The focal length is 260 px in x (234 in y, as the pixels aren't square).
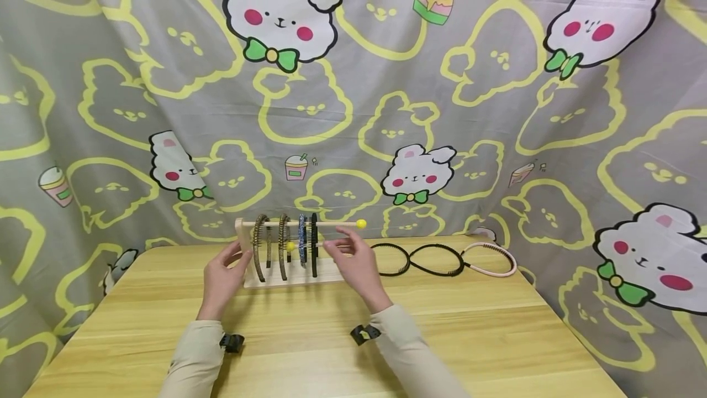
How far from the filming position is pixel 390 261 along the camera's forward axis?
2.272ft

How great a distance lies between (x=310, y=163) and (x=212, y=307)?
38.4cm

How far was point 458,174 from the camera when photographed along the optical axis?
2.302ft

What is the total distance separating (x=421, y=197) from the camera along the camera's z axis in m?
0.721

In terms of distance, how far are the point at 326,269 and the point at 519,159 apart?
1.757 feet

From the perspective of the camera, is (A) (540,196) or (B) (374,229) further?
(B) (374,229)

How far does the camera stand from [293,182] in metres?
0.657

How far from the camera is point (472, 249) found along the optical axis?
737 mm

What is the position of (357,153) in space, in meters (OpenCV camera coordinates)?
(0.009, -0.127, 0.634)

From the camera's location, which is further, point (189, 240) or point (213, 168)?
point (189, 240)

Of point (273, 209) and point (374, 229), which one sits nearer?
point (273, 209)

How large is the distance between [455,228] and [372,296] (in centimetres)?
47.5

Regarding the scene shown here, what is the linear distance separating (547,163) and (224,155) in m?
0.722

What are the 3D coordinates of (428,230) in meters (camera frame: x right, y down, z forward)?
(0.227, 0.101, 0.773)

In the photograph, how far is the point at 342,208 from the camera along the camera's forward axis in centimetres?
71.3

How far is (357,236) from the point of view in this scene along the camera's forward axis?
467 mm

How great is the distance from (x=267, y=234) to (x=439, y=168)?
47.6 cm

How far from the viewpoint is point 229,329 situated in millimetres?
516

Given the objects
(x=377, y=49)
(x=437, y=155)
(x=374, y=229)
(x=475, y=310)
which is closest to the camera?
(x=377, y=49)

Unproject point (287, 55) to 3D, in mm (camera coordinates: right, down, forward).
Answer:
(-130, -313, 504)

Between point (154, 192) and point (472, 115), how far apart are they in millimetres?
785

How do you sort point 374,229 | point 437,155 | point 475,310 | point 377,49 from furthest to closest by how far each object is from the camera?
1. point 374,229
2. point 437,155
3. point 475,310
4. point 377,49

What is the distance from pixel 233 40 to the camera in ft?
1.522
